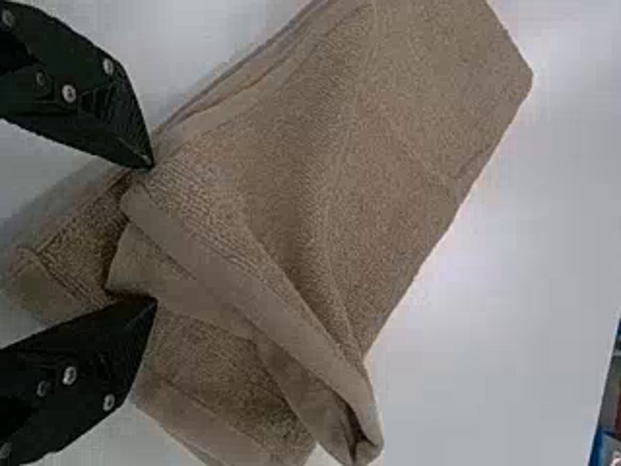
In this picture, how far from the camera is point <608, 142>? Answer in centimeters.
Point <608, 142> appears at a camera distance of 52.0 centimeters.

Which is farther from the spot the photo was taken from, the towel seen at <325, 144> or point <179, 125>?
From the camera's viewpoint, the farther of the towel seen at <325, 144> and point <179, 125> is the towel seen at <325, 144>.

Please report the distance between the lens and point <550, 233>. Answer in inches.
Point <550, 233> has a depth from the camera of 16.3 inches.

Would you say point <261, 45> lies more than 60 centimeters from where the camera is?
No.

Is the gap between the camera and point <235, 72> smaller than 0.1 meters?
No.

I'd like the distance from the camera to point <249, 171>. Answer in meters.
Point <249, 171> appears at a camera distance of 0.238 meters.

